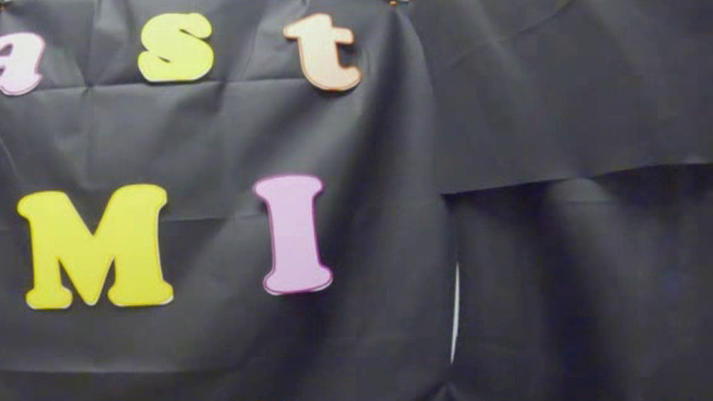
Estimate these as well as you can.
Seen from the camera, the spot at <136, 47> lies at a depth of 83.2cm.
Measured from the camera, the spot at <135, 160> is 79.0cm away.
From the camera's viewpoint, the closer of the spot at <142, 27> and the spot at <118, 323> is the spot at <118, 323>.
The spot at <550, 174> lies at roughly 69.4cm from the camera.
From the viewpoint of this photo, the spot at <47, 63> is 73.9cm away.
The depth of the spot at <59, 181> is 71.6cm.
